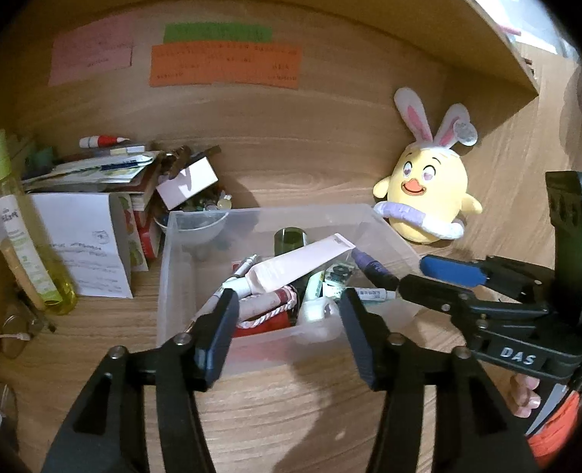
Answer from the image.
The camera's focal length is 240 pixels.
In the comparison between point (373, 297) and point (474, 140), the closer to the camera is point (373, 297).
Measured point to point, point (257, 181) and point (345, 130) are 17 cm apart.
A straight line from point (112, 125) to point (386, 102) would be 44 cm long.
